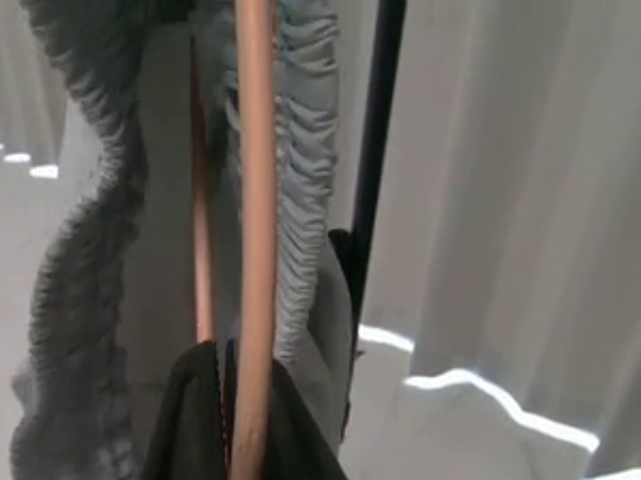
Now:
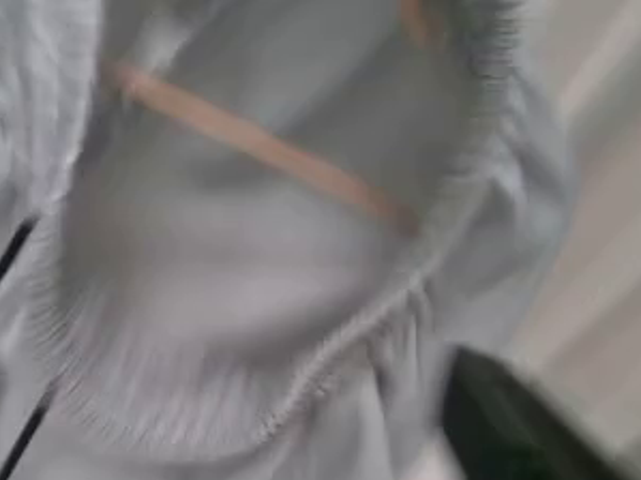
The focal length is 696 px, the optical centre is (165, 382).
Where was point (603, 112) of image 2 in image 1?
out of view
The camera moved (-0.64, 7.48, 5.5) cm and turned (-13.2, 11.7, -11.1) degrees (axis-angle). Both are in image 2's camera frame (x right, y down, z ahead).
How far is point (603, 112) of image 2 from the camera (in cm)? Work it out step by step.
Same point in image 1: out of view, so can't triangulate
Depth ≈ 105.2 cm
